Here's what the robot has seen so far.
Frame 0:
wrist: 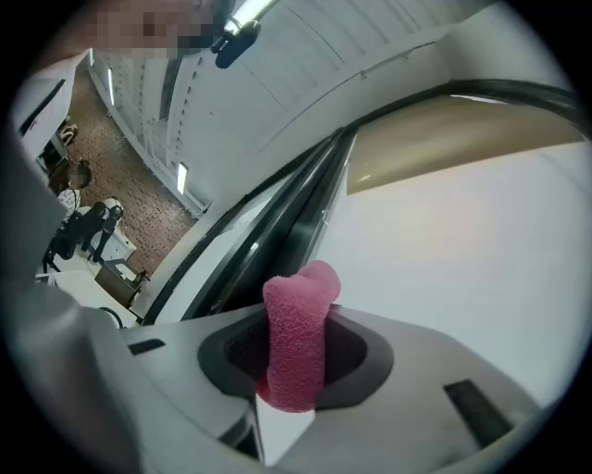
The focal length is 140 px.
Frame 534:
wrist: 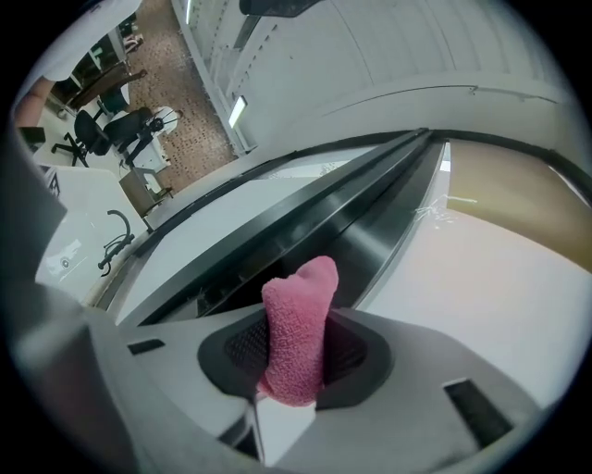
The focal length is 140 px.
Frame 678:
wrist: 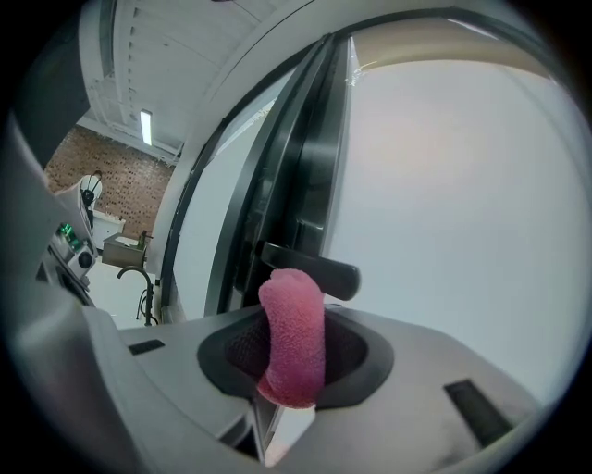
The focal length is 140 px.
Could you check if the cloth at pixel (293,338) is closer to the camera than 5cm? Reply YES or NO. NO
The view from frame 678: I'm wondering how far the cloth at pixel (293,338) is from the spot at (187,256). roughly 111cm
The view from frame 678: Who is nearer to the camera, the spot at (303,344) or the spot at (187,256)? the spot at (303,344)
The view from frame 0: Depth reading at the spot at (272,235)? roughly 26cm
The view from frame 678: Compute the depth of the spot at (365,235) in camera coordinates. roughly 15cm
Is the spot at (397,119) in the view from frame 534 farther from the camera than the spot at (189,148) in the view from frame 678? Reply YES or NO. NO
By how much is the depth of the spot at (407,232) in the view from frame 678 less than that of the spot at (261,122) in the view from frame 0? 106cm
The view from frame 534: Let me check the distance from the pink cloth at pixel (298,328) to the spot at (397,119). roughly 135cm
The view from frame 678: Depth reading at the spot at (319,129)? roughly 23cm
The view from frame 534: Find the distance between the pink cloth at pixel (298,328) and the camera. roughly 8cm
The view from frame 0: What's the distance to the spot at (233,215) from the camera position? roughly 184cm
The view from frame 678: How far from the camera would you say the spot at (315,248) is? roughly 18cm
